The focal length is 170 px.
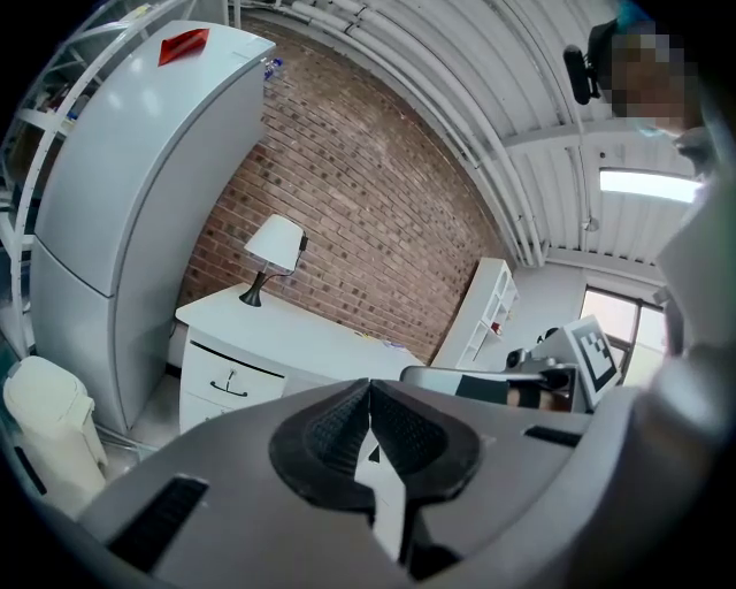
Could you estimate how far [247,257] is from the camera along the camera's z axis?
2.761ft

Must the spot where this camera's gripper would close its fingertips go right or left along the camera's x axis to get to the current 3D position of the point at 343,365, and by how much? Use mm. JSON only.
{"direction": "left", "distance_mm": 97}

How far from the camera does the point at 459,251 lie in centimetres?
161.1

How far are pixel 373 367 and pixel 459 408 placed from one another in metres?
0.688

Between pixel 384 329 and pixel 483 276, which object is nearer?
pixel 384 329

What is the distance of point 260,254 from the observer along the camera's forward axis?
55.3cm

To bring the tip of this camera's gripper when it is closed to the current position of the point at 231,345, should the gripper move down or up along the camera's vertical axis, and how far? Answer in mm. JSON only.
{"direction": "down", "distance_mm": 80}

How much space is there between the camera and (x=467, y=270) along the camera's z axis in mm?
1739

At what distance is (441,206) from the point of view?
1.383 metres

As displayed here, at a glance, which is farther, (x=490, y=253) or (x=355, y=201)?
(x=490, y=253)

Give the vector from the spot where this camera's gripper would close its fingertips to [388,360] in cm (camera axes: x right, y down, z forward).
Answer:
(9.6, 30.6, 76.1)

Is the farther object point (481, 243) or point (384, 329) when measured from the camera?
point (481, 243)

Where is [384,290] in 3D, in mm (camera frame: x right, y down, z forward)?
(123, -14, 1299)

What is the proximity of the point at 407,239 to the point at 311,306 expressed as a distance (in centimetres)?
86.4

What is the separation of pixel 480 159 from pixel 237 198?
1.971 metres

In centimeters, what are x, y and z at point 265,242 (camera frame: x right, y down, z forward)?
(-37.6, -18.3, 56.5)

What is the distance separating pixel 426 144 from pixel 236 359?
6.162 ft

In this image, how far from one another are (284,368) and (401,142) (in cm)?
161.5

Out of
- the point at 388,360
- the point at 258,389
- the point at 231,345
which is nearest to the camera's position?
the point at 231,345

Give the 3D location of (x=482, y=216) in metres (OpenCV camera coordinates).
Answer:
(1.320, -0.875, 1.705)

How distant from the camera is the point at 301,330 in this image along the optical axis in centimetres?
70.0

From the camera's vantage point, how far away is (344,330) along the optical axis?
3.359ft

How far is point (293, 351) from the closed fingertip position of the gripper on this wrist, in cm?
48.0

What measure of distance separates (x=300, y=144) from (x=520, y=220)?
2.355 metres

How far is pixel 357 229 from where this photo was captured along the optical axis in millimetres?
1098

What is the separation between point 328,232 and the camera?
1.020 m

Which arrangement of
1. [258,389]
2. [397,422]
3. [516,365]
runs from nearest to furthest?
[397,422] < [516,365] < [258,389]
